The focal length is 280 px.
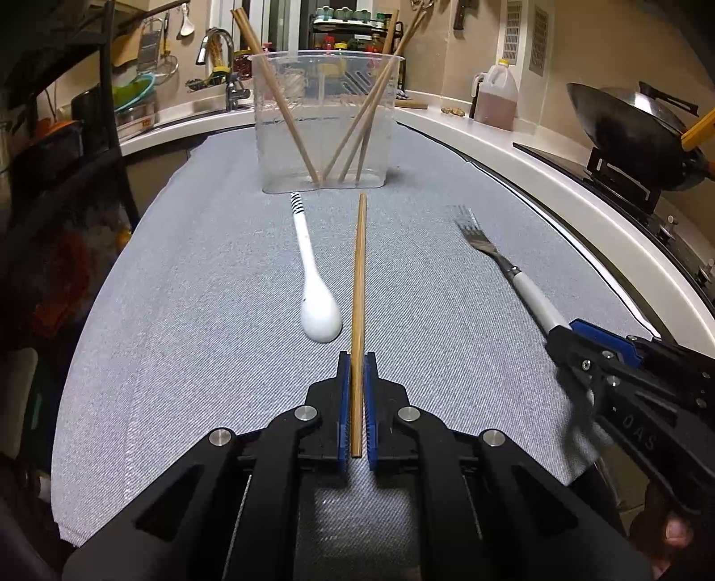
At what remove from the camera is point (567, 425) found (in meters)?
0.103

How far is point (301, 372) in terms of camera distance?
0.421ft

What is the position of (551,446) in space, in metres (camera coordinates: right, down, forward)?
(0.098, 0.079, 0.096)

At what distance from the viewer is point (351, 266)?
190 millimetres

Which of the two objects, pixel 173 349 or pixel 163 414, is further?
pixel 173 349

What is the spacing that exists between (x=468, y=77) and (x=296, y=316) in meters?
1.035

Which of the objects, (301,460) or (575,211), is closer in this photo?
(301,460)

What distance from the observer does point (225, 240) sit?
0.208 m

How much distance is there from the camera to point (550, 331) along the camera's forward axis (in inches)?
5.44

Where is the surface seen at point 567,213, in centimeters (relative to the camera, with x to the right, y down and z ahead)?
(25.1, -9.2, 24.8)

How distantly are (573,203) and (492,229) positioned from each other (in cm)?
12.5

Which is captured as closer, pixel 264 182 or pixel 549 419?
pixel 549 419

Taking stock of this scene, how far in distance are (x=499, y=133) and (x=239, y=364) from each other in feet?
2.417

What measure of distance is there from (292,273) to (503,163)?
353mm

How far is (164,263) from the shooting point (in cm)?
18.1

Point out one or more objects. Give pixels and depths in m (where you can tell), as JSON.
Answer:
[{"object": "clear container", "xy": [324, 121]}, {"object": "chopstick", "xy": [359, 286], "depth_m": 0.174}]

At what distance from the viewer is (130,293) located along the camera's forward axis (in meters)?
0.155

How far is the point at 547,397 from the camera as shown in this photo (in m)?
0.118
